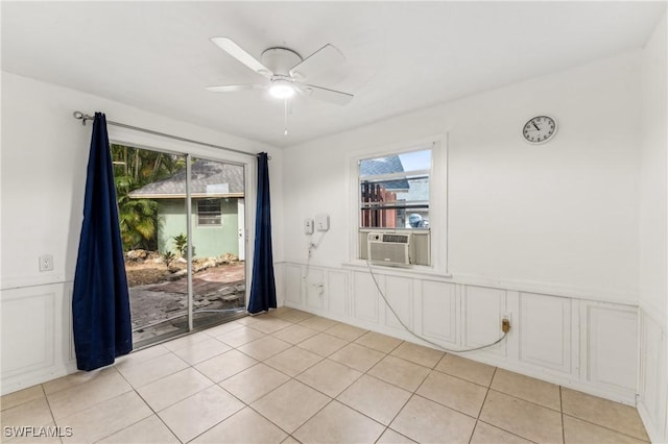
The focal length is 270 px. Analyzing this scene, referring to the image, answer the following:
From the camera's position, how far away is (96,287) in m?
2.46

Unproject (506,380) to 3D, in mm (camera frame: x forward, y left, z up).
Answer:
(2291, -1450, -1336)

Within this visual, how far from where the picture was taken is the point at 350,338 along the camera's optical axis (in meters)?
3.17

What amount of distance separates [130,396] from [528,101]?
158 inches

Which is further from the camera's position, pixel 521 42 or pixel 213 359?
pixel 213 359

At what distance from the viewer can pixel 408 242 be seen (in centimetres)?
301

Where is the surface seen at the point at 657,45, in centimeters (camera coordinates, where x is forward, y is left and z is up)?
(168, -199, 109)

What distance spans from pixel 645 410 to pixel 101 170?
14.9 feet

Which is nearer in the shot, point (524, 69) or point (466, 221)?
point (524, 69)

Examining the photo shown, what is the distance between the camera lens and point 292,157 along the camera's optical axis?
4.26 meters

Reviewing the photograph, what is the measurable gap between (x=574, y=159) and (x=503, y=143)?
53cm

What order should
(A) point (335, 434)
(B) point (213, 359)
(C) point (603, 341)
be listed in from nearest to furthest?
(A) point (335, 434) < (C) point (603, 341) < (B) point (213, 359)

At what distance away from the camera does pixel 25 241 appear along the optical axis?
2.25m

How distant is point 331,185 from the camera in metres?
3.77

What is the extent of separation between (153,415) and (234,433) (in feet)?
2.10

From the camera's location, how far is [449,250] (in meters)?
2.78

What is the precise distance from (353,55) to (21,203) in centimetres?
291

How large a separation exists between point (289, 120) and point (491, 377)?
326 centimetres

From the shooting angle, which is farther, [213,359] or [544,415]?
[213,359]

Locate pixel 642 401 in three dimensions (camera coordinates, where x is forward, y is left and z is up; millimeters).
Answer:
(1853, -2093, -1222)

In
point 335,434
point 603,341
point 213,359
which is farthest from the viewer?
point 213,359

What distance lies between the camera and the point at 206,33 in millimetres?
1721

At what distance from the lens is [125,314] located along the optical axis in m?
2.64
